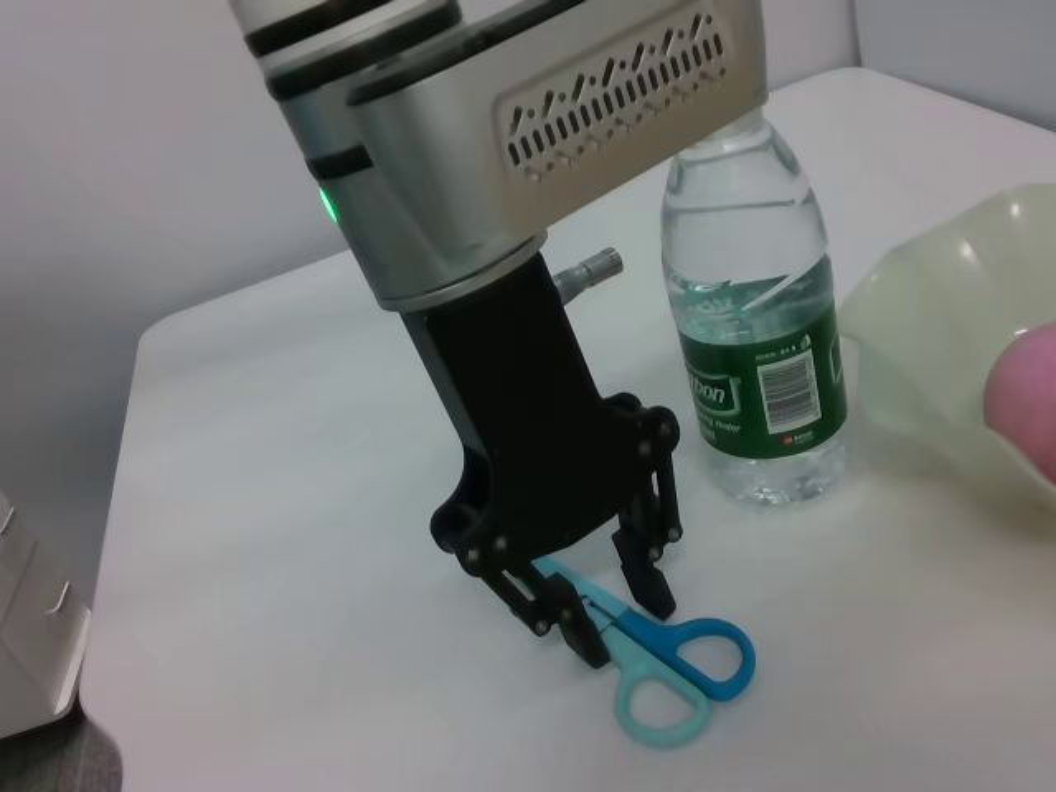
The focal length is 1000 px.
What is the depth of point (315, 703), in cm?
38.0
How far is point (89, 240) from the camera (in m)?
0.717
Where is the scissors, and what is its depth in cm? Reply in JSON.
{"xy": [644, 647], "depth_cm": 35.3}
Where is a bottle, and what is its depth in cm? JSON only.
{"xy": [746, 243], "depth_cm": 34.6}
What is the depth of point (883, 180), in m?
0.620
